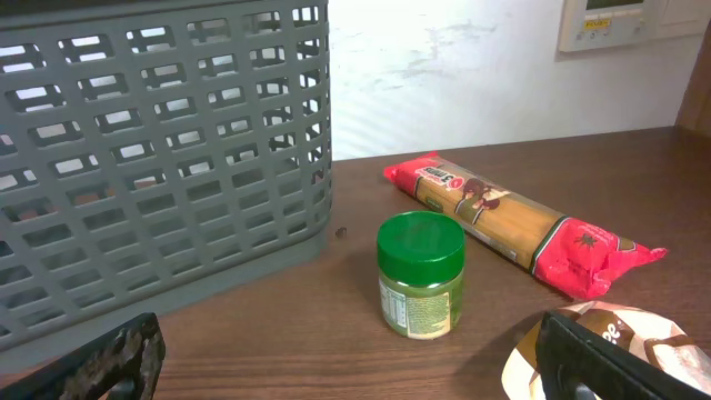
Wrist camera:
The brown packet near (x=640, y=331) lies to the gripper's right.
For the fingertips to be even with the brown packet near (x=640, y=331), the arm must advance 108 mm.
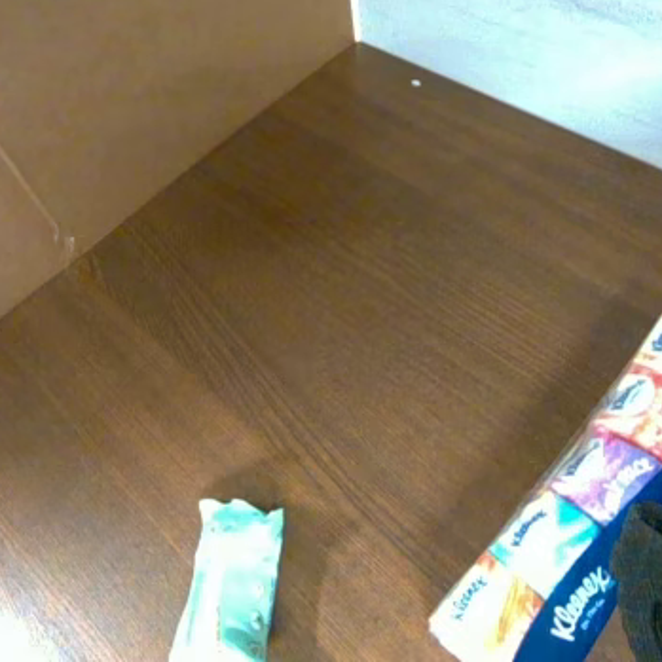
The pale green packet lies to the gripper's left.
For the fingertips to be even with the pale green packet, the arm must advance 194 mm.
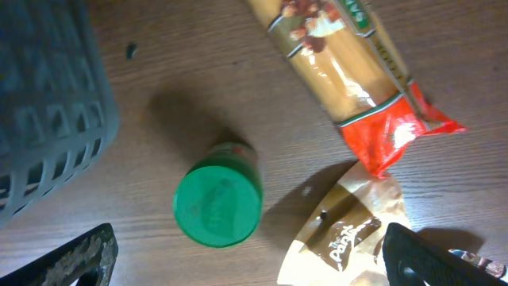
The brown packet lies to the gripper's right.
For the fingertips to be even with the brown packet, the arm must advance 106 mm.
